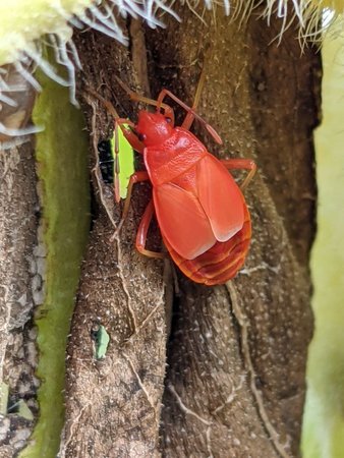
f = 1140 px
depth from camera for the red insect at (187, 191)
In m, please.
0.057 metres, roughly.

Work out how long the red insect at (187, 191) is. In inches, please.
I make the red insect at (187, 191) about 0.4 inches.

